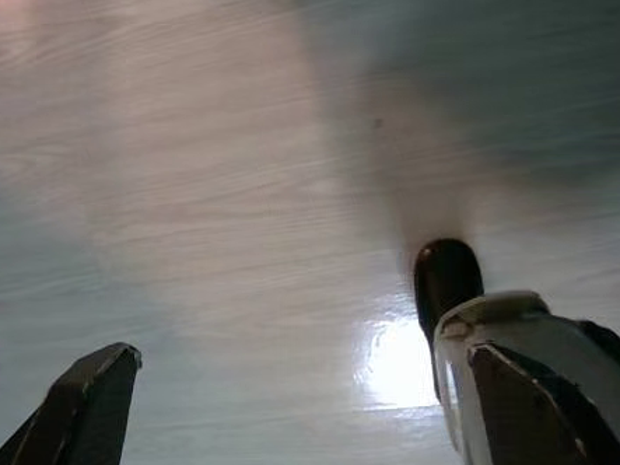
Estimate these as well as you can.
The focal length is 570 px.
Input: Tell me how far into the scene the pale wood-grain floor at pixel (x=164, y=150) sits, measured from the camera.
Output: ~60.7 centimeters
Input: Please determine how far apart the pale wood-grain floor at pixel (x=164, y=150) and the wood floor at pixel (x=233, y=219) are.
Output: ~10.3 centimeters
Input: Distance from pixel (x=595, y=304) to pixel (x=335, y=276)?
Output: ~26.4 centimeters
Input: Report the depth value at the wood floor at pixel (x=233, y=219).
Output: ~61.2 centimeters
